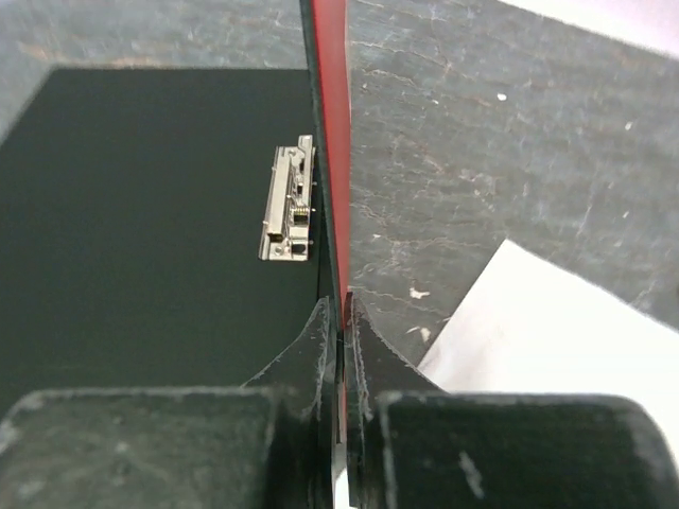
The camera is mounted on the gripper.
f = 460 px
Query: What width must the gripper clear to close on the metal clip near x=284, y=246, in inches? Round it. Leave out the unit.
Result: 1
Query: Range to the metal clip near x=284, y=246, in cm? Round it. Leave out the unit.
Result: 28
